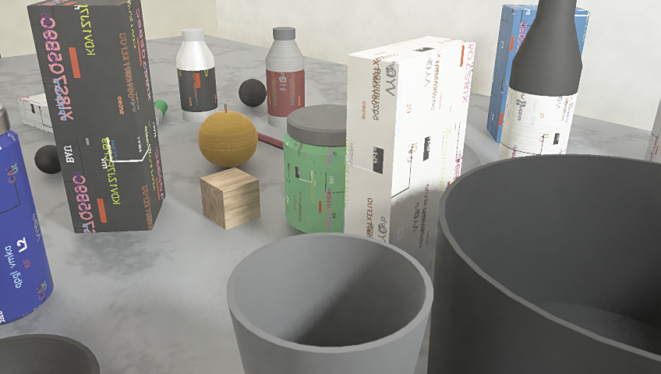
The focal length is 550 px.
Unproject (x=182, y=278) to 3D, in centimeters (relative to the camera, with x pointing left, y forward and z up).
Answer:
(11.4, 42.1, -7.0)

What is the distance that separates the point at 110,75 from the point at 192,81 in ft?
1.069

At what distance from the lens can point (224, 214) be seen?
0.485 m

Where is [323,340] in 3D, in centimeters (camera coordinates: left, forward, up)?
(0.4, 28.6, -8.0)

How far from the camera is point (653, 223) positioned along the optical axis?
0.348 metres

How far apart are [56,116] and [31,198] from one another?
0.320ft

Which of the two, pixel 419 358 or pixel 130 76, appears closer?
pixel 419 358

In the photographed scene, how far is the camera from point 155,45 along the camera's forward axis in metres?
1.316

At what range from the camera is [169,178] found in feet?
1.954

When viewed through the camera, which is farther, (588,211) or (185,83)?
(185,83)

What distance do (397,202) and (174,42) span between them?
1142 mm

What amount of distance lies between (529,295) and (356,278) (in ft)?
0.574

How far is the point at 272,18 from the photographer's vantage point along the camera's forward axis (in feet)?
4.449

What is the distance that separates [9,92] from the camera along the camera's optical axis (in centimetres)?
91.4

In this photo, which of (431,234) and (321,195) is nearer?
(431,234)

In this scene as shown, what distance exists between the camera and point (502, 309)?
0.215 metres

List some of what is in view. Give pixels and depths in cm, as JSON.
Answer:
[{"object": "box", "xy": [100, 111], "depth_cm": 44.0}, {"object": "ball", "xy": [252, 93], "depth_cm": 82.0}, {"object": "jar", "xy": [316, 168], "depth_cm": 44.6}, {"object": "bottle", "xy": [196, 77], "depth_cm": 74.8}]

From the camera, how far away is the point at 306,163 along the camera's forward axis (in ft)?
1.470
